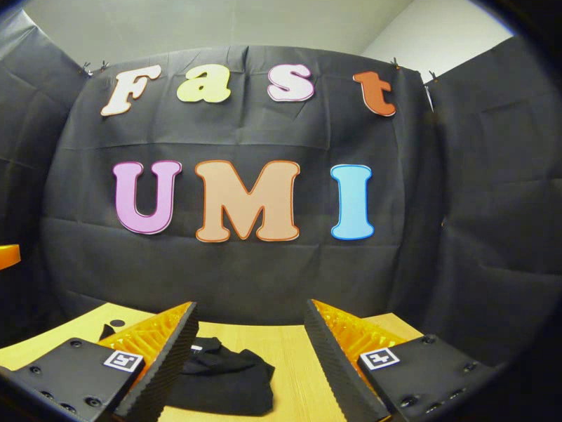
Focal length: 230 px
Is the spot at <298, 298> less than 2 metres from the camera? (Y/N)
Y.
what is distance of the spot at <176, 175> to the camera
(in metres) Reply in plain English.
That's 0.760 metres.
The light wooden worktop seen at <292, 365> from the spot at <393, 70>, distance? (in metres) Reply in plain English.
About 1.496 metres, straight-line.
